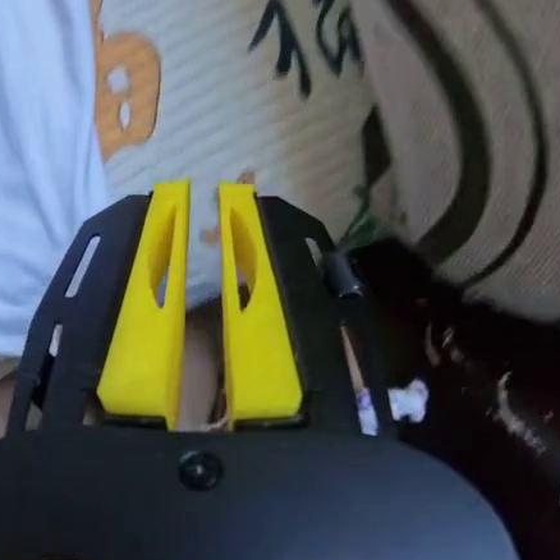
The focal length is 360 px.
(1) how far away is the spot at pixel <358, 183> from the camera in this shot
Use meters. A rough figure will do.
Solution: 0.26 meters or so.
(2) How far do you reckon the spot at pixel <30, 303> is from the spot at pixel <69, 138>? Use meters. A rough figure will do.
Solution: They're about 0.14 meters apart.
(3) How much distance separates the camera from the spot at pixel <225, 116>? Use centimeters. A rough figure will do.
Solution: The spot at pixel <225, 116> sits about 22 centimeters away.
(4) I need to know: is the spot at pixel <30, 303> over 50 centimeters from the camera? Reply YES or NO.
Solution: NO.
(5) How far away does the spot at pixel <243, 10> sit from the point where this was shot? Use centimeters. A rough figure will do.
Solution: 20 centimeters, roughly.
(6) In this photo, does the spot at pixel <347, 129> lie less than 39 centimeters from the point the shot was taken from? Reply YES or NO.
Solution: YES.
